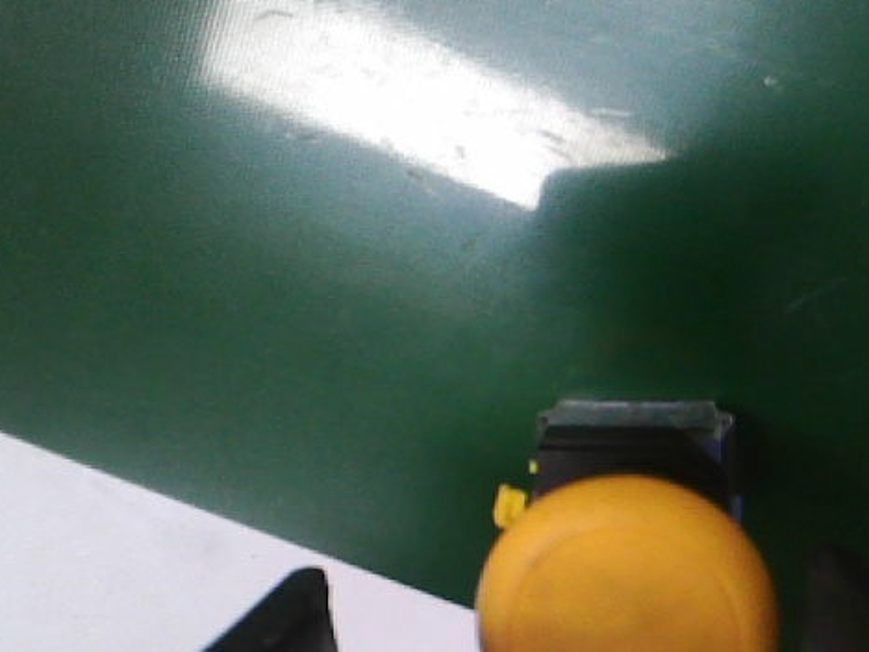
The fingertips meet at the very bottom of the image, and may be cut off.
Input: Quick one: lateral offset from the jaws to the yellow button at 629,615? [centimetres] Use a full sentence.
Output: To line the gripper up with the yellow button at 629,615, it needs to move 0.5 cm to the right.
